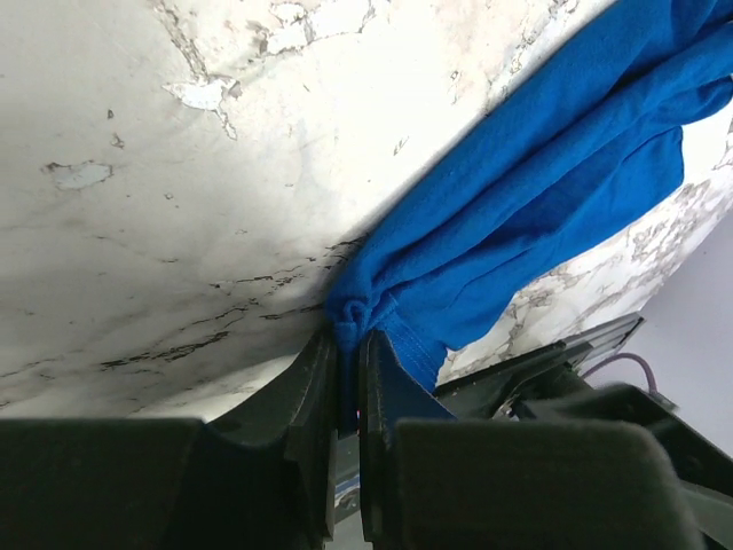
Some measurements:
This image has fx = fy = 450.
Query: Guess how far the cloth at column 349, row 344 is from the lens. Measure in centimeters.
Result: 12.5
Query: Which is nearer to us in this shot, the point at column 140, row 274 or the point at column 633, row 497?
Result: point at column 633, row 497
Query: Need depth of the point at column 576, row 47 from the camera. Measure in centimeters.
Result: 12.7
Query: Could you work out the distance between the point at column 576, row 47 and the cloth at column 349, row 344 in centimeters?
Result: 10.6
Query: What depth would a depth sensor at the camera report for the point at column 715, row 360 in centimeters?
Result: 60.1
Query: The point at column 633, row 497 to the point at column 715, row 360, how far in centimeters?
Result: 73.2
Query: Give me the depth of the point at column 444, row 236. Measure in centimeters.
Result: 13.9
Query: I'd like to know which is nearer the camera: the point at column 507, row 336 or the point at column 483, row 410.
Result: point at column 507, row 336
